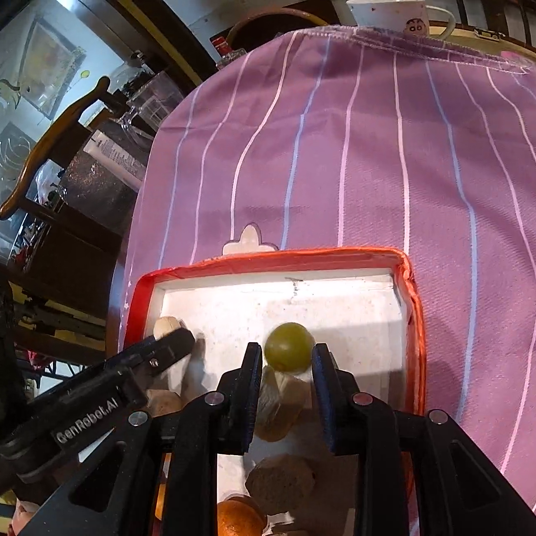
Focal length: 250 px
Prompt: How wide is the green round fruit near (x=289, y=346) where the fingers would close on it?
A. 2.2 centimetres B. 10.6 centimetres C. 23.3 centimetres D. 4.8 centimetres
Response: A.

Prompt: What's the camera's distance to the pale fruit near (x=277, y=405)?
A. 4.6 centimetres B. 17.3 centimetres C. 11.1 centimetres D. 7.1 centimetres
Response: C.

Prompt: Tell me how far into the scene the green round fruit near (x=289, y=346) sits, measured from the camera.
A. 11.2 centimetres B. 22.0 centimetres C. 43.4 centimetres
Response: A.

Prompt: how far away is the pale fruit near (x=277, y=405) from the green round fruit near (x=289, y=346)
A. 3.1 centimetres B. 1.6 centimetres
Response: A.

